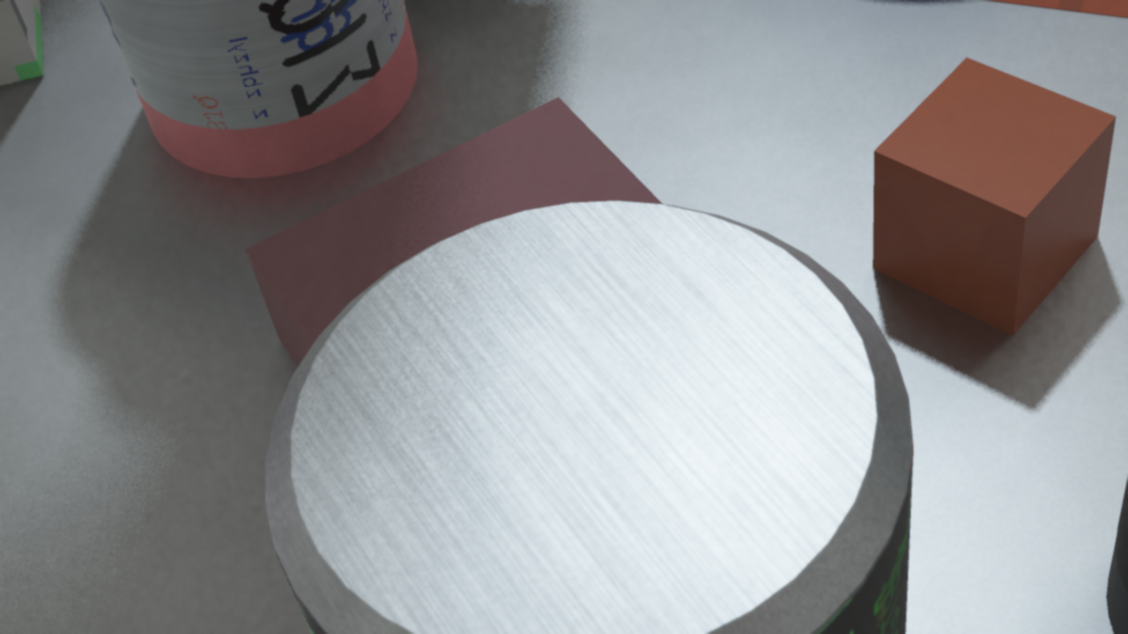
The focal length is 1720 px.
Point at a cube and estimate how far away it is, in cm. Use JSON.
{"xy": [990, 193], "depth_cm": 31.5}
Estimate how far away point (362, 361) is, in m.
0.202
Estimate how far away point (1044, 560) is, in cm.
30.0
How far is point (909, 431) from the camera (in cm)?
19.0
